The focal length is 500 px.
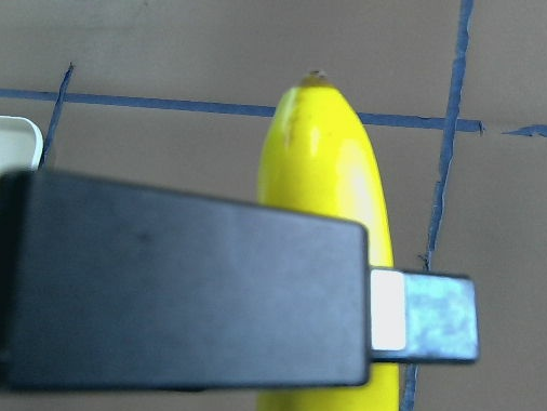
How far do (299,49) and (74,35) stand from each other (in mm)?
264

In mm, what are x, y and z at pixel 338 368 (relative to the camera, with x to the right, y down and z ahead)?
(11, 28, 86)

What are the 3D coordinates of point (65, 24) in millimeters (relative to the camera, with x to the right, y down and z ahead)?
(-231, -201, 561)

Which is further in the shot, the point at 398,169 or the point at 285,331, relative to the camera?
the point at 398,169

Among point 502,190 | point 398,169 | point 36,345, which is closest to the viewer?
point 36,345

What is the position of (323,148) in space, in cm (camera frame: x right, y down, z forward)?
(1.4, -1.5, 13.5)

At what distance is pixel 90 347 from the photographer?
6.6 cm

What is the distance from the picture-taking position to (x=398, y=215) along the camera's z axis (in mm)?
398

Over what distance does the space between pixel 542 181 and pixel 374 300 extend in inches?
12.79

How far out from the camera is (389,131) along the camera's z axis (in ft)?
1.364

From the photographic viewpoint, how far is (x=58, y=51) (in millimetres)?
554

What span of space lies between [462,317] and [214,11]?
1.500 ft

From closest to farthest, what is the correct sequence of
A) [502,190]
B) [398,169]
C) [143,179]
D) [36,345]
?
[36,345] < [502,190] < [398,169] < [143,179]

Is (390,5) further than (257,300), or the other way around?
(390,5)

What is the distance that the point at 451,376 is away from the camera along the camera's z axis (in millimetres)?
360

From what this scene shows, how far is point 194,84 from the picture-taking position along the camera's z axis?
488 mm

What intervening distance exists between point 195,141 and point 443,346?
39.3 cm

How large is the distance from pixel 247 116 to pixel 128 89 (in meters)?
0.138

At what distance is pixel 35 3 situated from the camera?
0.584 metres

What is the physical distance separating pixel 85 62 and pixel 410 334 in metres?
0.523

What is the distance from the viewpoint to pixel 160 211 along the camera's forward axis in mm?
75

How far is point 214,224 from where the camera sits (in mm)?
79

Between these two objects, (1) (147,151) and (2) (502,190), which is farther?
(1) (147,151)
